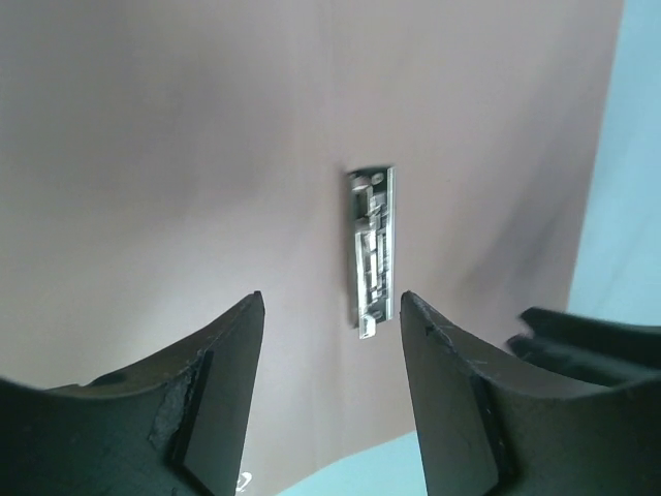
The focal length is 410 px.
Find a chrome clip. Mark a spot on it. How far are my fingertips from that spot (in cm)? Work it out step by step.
Where the fingertips would meet: pixel (326, 309), depth: about 14.9 cm
Chrome clip: pixel (373, 183), depth: about 22.9 cm
Ahead = object depth - fingertip depth = 22.9 - 14.9 = 8.0 cm
Right of the fingertips: about 2.5 cm
Down from the fingertips: about -6.0 cm
Straight-line distance = sqrt(ahead^2 + right^2 + down^2) = sqrt(8.0^2 + 2.5^2 + (-6.0)^2) = 10.3 cm
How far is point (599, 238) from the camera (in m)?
0.368
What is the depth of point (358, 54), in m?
0.199
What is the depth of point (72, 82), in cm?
14.9
